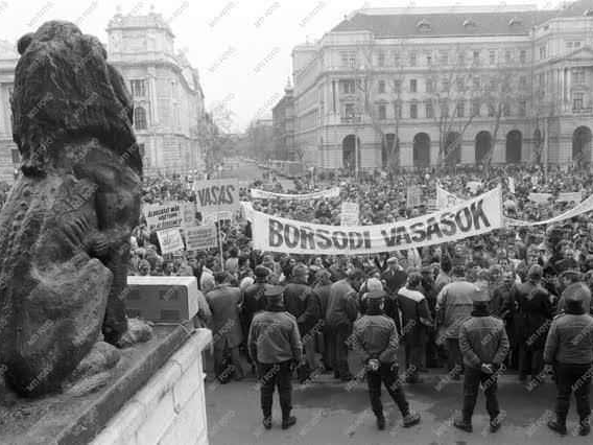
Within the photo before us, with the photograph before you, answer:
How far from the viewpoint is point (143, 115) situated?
71.5 meters

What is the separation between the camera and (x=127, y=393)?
323 cm

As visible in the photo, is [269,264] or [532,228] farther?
[532,228]

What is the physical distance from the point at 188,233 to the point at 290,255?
2.33m

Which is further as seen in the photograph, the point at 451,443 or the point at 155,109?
the point at 155,109

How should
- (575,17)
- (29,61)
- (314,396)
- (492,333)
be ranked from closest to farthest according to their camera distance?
1. (29,61)
2. (492,333)
3. (314,396)
4. (575,17)

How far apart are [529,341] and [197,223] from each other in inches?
295

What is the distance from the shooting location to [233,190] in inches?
448

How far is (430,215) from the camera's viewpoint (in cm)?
926

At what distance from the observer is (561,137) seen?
63.6 metres

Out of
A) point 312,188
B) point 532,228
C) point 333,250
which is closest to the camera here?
point 333,250

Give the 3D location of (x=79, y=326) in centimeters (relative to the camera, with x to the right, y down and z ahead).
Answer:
(-113, 54, 301)

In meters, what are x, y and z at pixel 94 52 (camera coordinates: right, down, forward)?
(-1.19, -1.00, 3.40)

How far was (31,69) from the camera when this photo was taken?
3.21 metres

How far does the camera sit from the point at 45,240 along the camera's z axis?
3.04m

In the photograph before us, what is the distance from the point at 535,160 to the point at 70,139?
6924 centimetres

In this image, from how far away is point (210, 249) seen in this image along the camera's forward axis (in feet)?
40.7

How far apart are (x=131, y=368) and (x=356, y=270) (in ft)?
16.2

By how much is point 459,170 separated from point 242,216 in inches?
1702

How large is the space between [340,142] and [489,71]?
18.4m

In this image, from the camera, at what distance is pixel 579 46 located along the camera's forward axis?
61.5 metres

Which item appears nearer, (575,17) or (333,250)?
(333,250)

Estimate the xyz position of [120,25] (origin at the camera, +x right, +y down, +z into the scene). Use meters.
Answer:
(-21.36, -23.92, 69.93)
